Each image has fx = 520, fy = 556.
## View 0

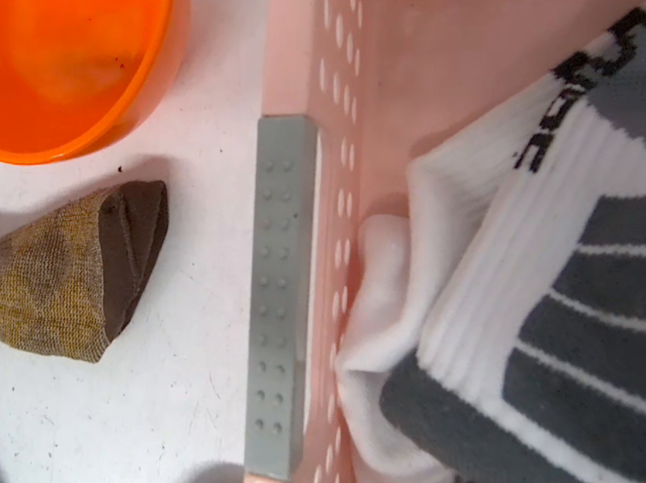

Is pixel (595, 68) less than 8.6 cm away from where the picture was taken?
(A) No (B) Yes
A
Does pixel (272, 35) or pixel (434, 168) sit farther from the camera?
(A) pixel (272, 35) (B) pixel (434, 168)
B
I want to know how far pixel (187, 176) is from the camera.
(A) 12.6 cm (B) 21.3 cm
B
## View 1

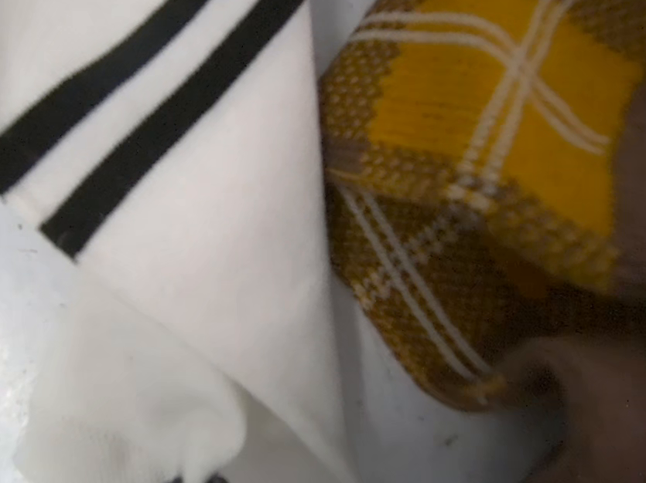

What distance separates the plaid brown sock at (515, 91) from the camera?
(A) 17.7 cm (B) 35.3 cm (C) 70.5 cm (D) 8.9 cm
D
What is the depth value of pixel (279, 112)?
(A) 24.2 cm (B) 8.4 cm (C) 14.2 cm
B
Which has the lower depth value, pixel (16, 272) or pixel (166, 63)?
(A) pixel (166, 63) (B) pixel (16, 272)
A
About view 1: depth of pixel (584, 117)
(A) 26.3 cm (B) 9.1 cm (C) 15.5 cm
B
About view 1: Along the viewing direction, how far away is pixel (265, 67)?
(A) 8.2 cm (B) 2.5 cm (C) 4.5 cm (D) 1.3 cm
A
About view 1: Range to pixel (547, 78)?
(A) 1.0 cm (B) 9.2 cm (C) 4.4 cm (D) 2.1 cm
B
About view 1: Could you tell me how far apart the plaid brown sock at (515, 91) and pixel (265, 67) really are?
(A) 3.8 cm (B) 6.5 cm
A
